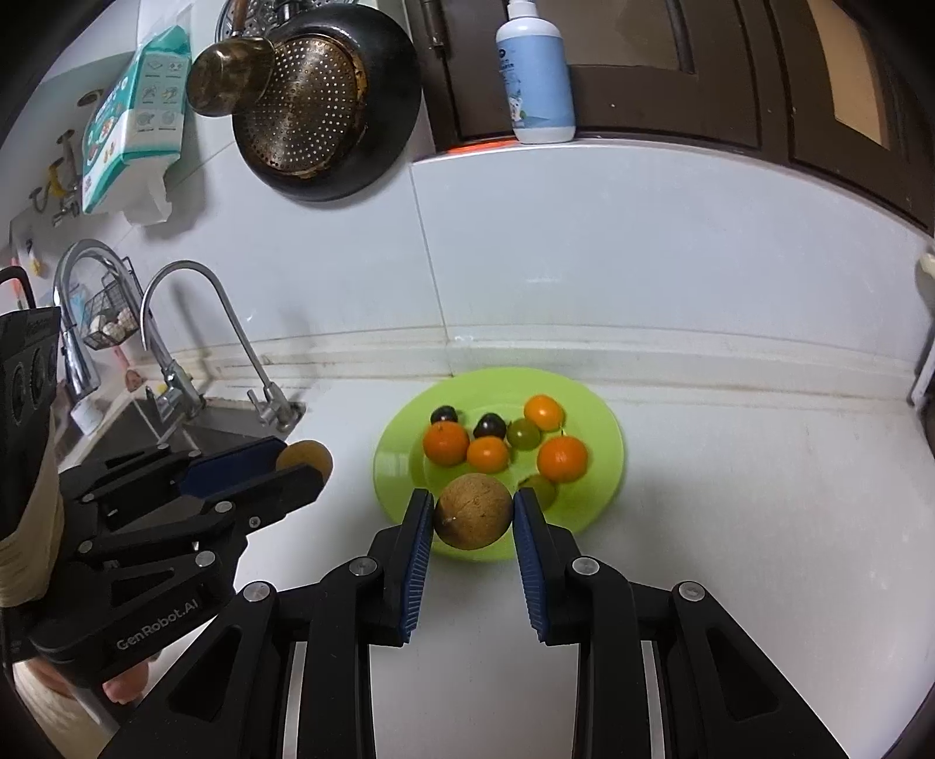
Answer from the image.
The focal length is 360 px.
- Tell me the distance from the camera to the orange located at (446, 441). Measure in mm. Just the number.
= 301
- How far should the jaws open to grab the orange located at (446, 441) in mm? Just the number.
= 39
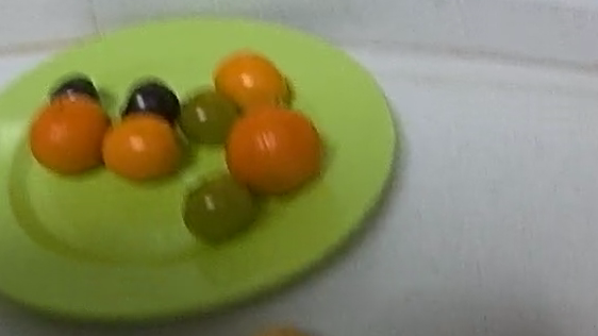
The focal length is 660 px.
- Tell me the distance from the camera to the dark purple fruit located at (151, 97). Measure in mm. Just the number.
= 303
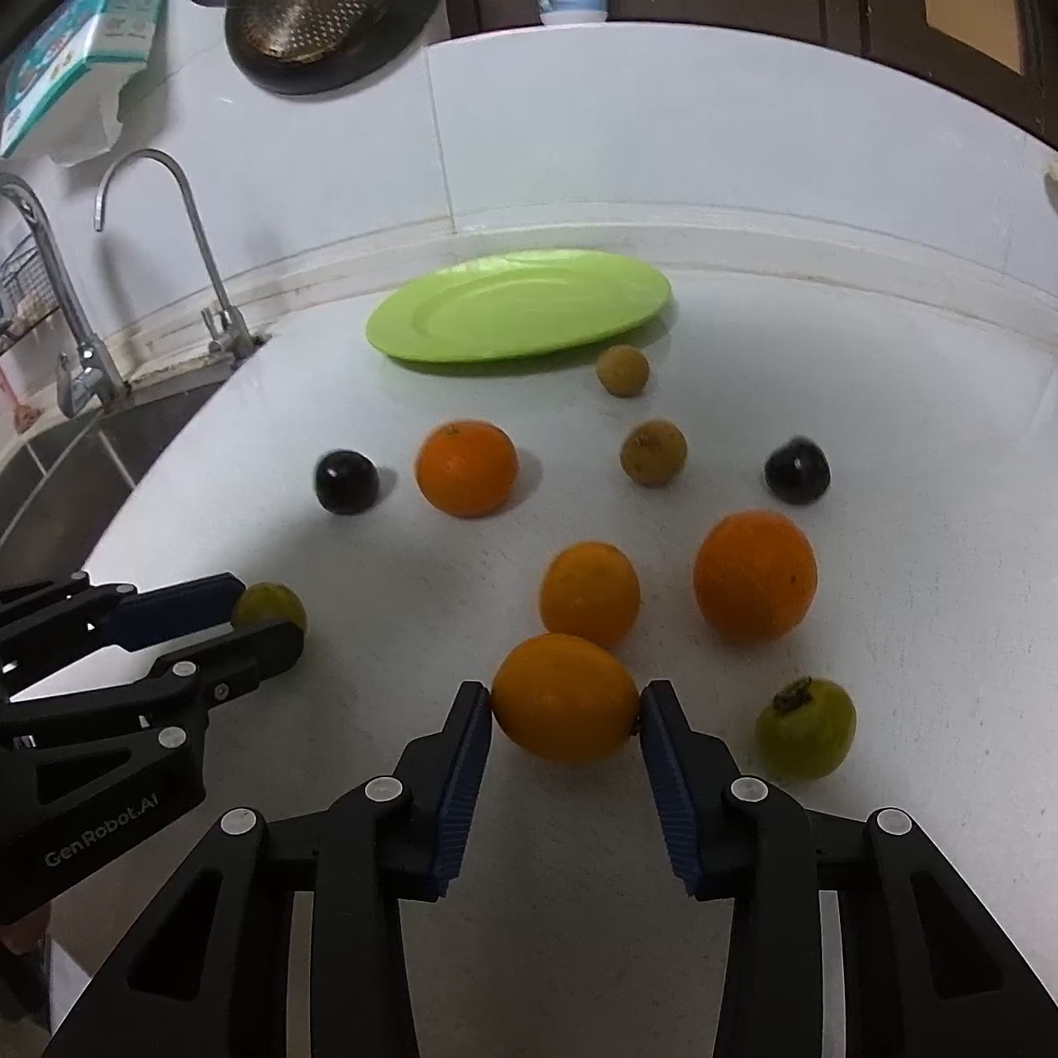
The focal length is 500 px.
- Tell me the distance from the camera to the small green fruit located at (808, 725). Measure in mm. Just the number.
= 114
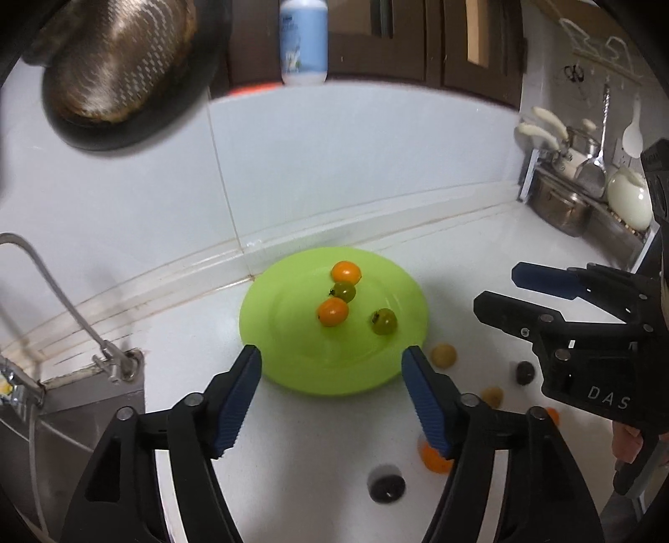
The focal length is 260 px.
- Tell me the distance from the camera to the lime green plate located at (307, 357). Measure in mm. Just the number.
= 260
